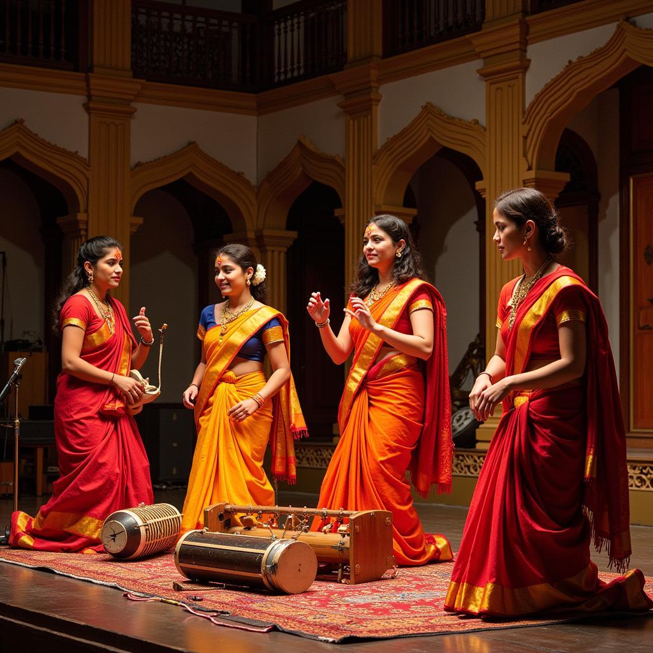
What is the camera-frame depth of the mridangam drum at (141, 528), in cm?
550.8
